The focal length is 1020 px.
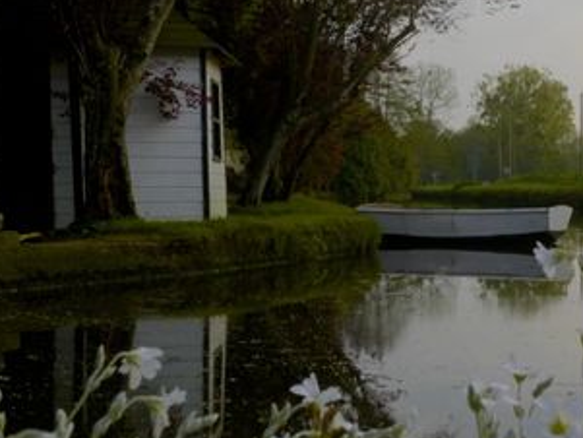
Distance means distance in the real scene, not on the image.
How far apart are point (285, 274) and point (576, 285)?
172 inches

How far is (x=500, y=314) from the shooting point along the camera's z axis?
1047cm

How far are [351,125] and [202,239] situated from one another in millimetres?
12460

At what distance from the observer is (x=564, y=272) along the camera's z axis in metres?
2.44

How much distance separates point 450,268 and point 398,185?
17217mm

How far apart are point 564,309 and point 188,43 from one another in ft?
29.6

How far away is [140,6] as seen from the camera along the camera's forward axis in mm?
16621

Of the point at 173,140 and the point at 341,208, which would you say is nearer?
the point at 173,140

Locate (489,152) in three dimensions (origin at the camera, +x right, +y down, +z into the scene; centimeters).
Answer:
(1412, -478, 7243)

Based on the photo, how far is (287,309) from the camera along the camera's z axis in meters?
11.0

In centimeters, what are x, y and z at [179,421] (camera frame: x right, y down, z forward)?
(-63, 114, 579)

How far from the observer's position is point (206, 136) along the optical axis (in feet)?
58.9

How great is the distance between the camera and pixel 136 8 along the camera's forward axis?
16451 mm

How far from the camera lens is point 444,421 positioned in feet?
18.6

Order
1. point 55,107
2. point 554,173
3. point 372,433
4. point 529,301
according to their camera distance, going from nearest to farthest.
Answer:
point 372,433, point 529,301, point 55,107, point 554,173

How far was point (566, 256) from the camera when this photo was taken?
252cm

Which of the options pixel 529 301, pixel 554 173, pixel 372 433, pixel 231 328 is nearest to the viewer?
pixel 372 433

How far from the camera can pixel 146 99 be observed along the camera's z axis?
58.0 feet

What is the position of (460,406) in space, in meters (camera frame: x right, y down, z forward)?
(1.02, 1.13, 6.15)

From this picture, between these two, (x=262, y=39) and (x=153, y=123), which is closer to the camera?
(x=153, y=123)

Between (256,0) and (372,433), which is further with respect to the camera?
(256,0)

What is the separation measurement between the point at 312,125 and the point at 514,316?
14741 millimetres

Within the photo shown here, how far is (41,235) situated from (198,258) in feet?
7.54
